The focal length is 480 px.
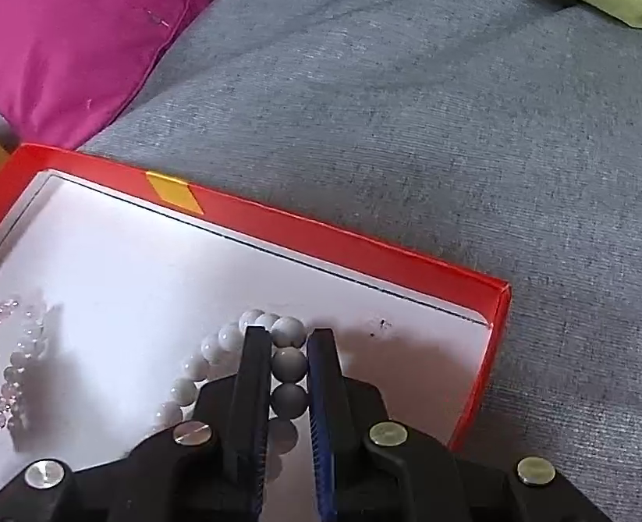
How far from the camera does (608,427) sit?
124 mm

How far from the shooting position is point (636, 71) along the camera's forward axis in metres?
0.186

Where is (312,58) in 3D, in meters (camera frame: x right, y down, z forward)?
(-0.003, -0.103, 0.231)

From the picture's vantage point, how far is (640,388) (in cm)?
12.6

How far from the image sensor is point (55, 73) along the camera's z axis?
0.249m

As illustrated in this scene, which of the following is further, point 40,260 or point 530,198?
point 40,260

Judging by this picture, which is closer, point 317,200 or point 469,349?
point 469,349

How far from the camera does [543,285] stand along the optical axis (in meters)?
0.153

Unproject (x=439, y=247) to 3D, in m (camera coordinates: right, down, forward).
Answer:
(0.043, -0.004, 0.170)

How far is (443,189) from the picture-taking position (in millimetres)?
181

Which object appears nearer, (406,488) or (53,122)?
(406,488)

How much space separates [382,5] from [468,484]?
0.246 m

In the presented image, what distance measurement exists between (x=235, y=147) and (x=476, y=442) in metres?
0.165

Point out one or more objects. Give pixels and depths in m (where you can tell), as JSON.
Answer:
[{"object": "white bead bracelet", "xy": [289, 365]}, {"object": "grey bedcover", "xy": [509, 103], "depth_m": 0.194}]

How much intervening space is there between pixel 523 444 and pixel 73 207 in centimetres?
22.9

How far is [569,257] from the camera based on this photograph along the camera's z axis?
0.155 metres

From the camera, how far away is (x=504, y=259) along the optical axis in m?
0.161

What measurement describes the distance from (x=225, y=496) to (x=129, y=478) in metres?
0.016
